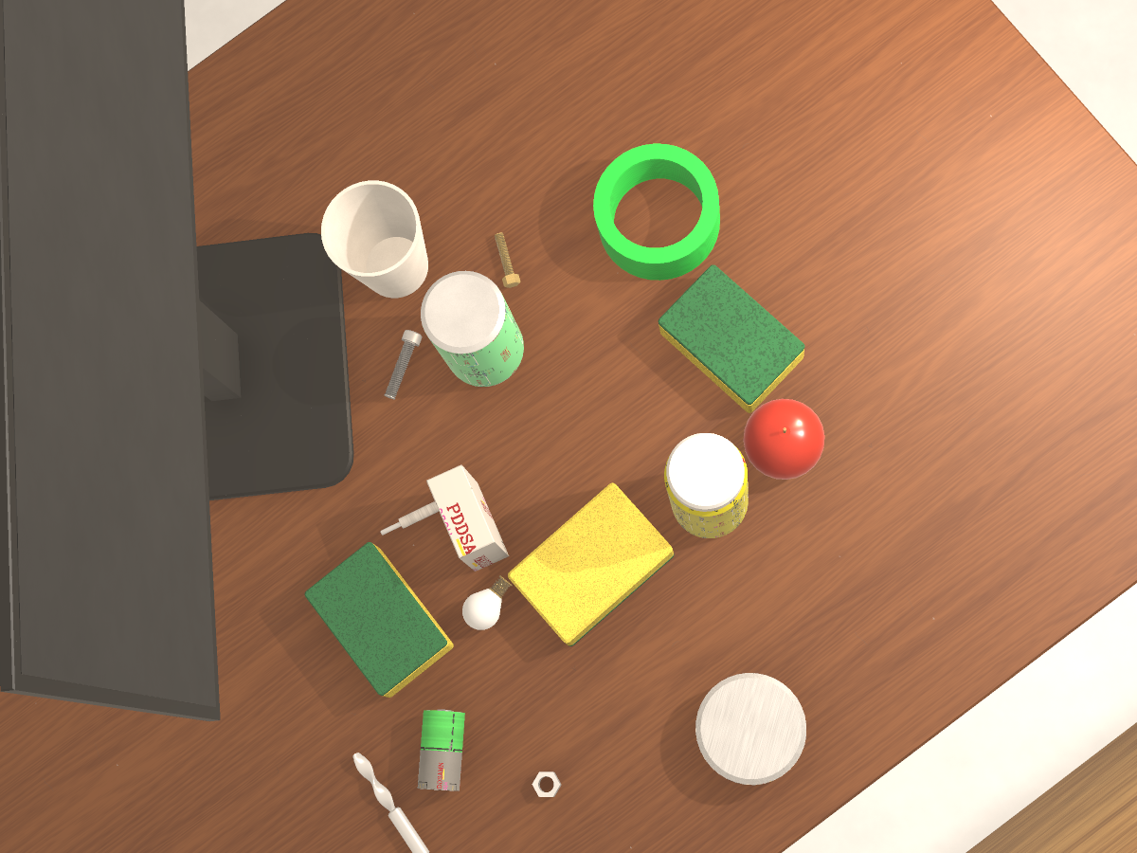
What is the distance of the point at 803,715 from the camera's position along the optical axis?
1.378 meters

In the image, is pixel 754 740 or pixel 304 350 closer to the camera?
pixel 754 740

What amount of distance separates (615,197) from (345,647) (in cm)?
42.9

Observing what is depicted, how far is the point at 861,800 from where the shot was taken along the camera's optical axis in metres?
2.209

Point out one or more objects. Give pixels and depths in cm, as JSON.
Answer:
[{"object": "cup", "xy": [376, 238], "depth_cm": 151.3}, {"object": "sponge", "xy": [378, 620], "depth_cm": 142.3}]

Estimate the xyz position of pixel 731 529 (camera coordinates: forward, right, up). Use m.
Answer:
(1.427, 0.130, -0.082)

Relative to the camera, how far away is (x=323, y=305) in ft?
4.948

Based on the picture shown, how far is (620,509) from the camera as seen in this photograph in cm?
142.2

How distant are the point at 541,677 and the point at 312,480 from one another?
24.9 cm

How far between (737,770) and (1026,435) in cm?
35.5

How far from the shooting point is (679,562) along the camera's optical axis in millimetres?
1444

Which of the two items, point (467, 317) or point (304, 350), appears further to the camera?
point (304, 350)

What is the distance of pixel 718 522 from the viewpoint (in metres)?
1.364

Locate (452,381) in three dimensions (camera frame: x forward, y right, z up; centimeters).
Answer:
(149.4, -9.7, 3.7)

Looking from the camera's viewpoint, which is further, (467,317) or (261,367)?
(261,367)

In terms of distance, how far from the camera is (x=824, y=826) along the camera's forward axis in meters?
2.207

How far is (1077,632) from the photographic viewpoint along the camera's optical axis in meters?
2.224

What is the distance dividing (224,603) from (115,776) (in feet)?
0.537
